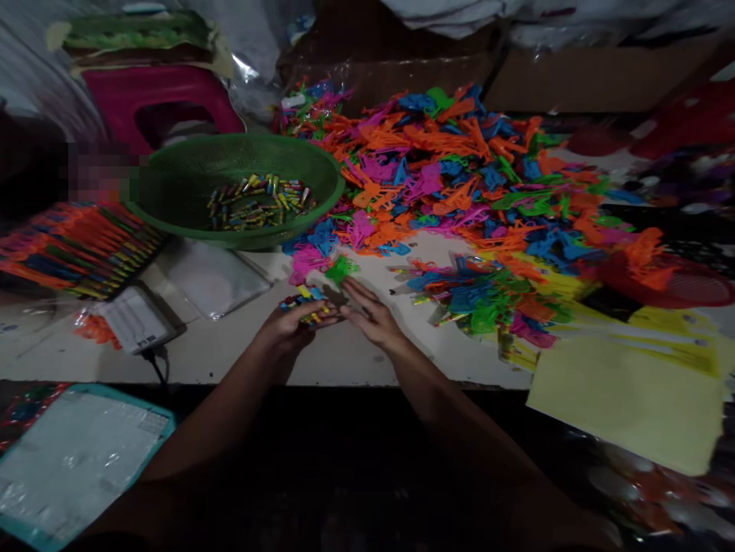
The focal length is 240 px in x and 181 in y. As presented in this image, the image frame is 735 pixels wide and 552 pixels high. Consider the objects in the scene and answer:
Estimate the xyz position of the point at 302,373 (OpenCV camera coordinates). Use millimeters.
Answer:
(-97, 189, 342)

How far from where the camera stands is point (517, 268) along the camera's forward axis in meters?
0.50

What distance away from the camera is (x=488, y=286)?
16.19 inches

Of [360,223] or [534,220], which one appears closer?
[360,223]

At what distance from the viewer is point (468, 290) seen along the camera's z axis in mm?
407

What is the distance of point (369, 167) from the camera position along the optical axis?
0.46 m

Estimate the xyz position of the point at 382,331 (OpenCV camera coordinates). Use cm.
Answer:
(1.7, 9.6, 32.7)

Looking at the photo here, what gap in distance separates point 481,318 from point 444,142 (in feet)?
1.24

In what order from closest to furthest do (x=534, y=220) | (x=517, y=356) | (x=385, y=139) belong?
(x=517, y=356) → (x=385, y=139) → (x=534, y=220)

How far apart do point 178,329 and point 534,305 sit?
0.56 m

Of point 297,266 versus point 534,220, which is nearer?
point 297,266

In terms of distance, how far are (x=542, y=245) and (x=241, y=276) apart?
0.54 meters

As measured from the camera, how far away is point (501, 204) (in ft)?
1.51

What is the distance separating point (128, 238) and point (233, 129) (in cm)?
40.8

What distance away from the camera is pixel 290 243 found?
0.47 metres

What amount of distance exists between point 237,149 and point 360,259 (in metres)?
0.47

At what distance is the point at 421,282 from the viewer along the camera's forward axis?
1.405 feet

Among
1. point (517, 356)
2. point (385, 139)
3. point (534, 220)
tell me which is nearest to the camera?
point (517, 356)

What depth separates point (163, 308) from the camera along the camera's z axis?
0.35m

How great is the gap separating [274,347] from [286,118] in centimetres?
69.2

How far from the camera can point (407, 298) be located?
17.27 inches

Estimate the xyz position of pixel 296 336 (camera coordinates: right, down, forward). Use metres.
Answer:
(-0.100, 0.113, 0.325)

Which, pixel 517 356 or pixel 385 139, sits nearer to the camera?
pixel 517 356
